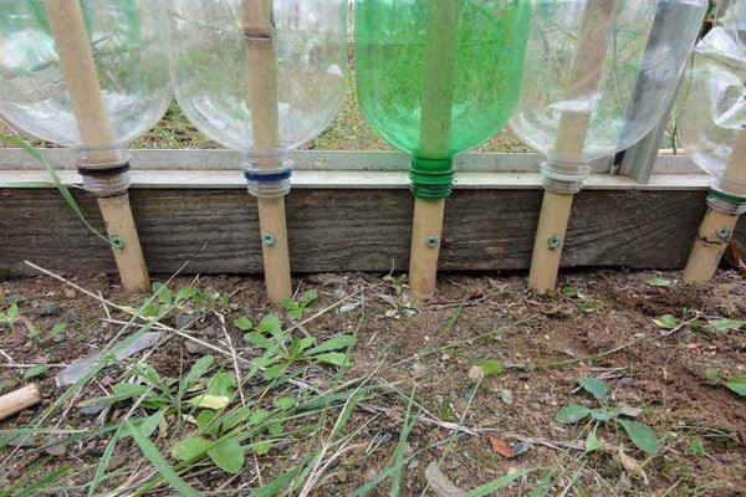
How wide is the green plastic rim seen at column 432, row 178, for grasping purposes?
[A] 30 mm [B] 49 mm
[A]
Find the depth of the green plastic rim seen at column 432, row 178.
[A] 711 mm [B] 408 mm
[B]
